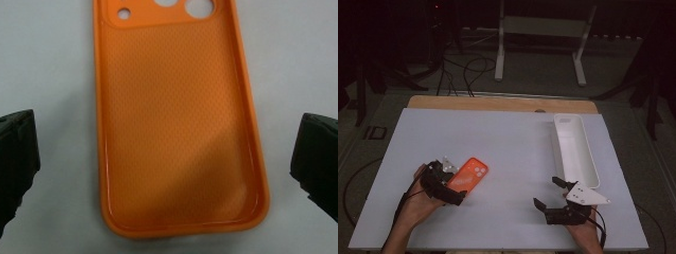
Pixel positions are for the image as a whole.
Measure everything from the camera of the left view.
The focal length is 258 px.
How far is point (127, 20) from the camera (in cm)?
14.8
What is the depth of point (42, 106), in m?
0.139
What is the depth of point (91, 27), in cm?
14.9
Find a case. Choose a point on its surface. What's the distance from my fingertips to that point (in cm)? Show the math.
Where the fingertips would meet: at (164, 126), depth ≈ 11.2 cm
Case: at (174, 116), depth ≈ 13.2 cm
Ahead = object depth − fingertip depth = 13.2 − 11.2 = 2.0 cm
Right of the fingertips ≈ 0.7 cm
Down from the fingertips ≈ -0.4 cm
Straight-line distance = √(ahead² + right² + down²) = √(2.0² + 0.7² + (-0.4)²) = 2.2 cm
